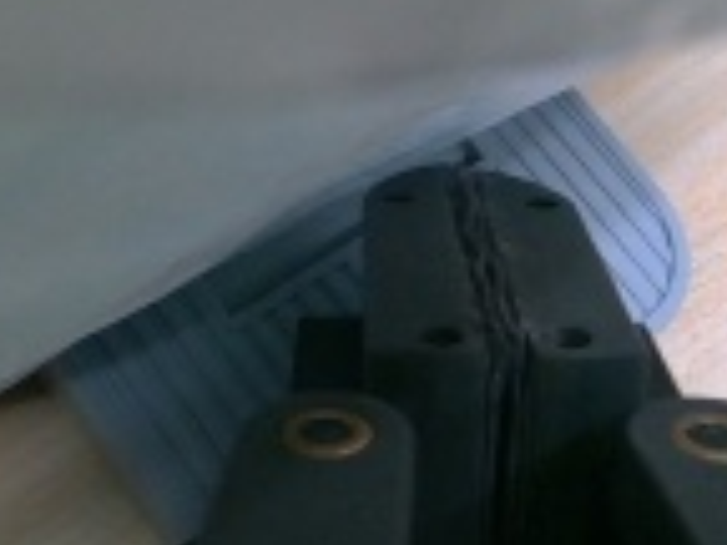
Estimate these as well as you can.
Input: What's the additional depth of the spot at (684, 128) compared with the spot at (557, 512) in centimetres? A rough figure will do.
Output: ~8 cm
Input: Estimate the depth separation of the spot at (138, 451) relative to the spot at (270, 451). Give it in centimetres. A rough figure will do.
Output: ~3 cm
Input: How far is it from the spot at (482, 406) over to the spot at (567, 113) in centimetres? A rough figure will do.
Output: ~7 cm
